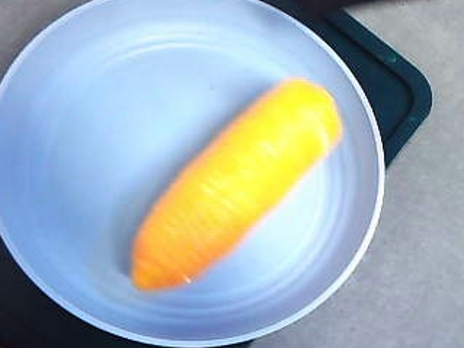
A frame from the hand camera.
Side to side, the width of the carrot near x=248, y=169 is about 1.9 inches.
Measured along its longest side, the carrot near x=248, y=169 is about 5.8 inches.
